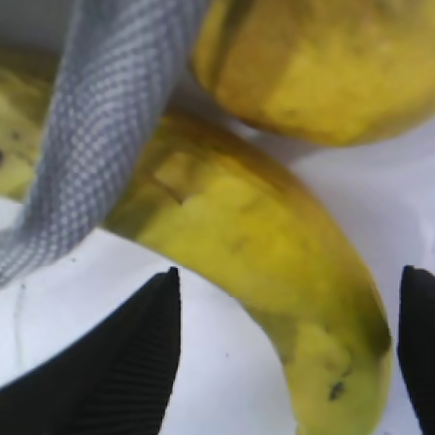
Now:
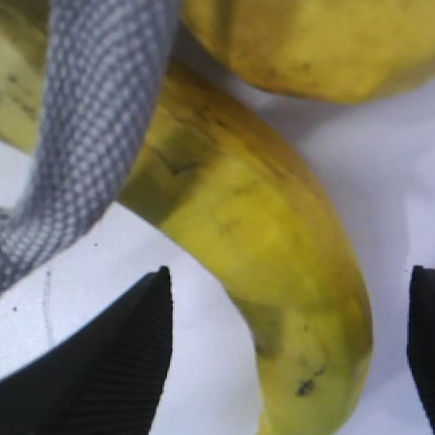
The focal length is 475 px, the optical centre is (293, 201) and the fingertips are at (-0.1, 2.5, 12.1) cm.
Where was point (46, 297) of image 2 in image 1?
[18, 310]
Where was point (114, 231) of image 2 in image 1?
[95, 251]
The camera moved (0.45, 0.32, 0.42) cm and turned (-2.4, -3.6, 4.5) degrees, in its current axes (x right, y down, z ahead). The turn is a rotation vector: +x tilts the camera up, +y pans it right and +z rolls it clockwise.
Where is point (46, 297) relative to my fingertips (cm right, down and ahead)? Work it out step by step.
Same point in image 1: (18, 310)
Lens distortion: small
Without the rotation = (18, 310) rotated by (2.4, 3.6, -4.5) degrees = (67, 305)
Shift in x = 67 − 46 = 21 px
Pixels from centre = 67 − 293 = -226 px
Depth = (focal length × move right − pixels from centre × move ahead) ÷ shift = (475 × 0.45 − (-226) × 0.42) ÷ 21 = (213.75 − (-94.92)) ÷ 21 = 308.67 ÷ 21 = 14.7 cm
Right of the camera = (x − centre x) × depth ÷ focal length = (46 − 293) × 14.7 ÷ 475 = -7.6 cm
Down from the camera = (y − centre y) × depth ÷ focal length = (297 − 201) × 14.7 ÷ 475 = 3.0 cm
Offset = (right, down, depth) − fingertips = (-7.6, 3.0, 14.7) − (-0.1, 2.5, 12.1) = (-7.5, 0.5, 2.6) cm
Is that point where the fingertips would close? no
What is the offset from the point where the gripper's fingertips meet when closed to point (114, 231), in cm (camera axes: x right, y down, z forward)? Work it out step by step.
Same point in image 1: (95, 251)
Lens distortion: small
Without the rotation = (95, 251) rotated by (2.4, 3.6, -4.5) degrees = (133, 244)
Shift in x = 133 − 114 = 19 px
Pixels from centre = 133 − 293 = -160 px
Depth = (focal length × move right − pixels from centre × move ahead) ÷ shift = (475 × 0.45 − (-160) × 0.42) ÷ 19 = (213.75 − (-67.2)) ÷ 19 = 280.95 ÷ 19 = 14.8 cm
Right of the camera = (x − centre x) × depth ÷ focal length = (114 − 293) × 14.8 ÷ 475 = -5.6 cm
Down from the camera = (y − centre y) × depth ÷ focal length = (231 − 201) × 14.8 ÷ 475 = 0.9 cm
Offset = (right, down, depth) − fingertips = (-5.6, 0.9, 14.8) − (-0.1, 2.5, 12.1) = (-5.5, -1.6, 2.7) cm
Is that point where the fingertips would close? no
